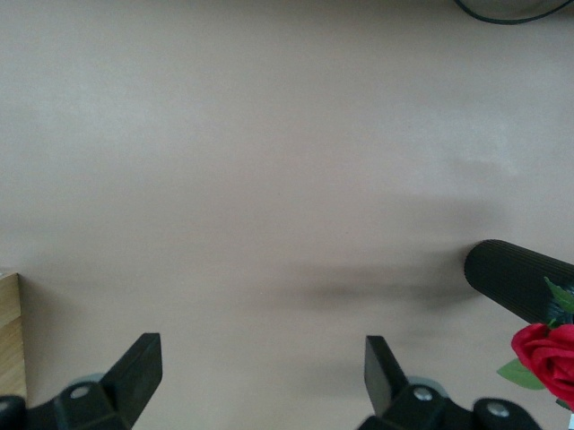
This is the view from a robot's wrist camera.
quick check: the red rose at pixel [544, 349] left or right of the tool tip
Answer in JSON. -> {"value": "right"}
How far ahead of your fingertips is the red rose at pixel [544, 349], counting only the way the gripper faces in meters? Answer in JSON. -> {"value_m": 0.079}
